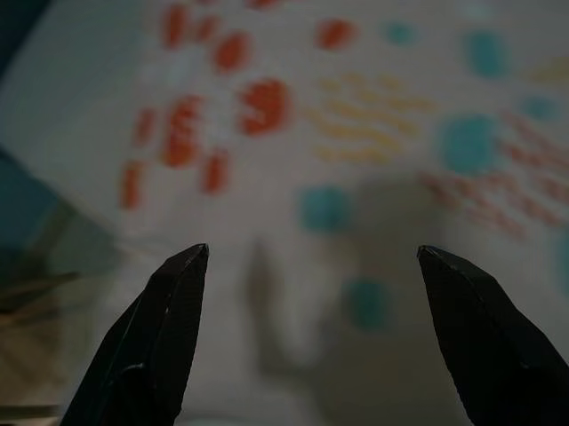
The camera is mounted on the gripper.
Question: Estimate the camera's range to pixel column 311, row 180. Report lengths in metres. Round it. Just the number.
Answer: 0.19

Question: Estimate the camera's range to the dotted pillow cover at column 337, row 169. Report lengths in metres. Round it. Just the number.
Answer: 0.19

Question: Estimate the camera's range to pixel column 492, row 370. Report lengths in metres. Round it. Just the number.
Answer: 0.07

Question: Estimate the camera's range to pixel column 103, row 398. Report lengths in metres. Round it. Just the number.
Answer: 0.06

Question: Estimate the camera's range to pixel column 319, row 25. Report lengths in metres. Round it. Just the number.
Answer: 0.22

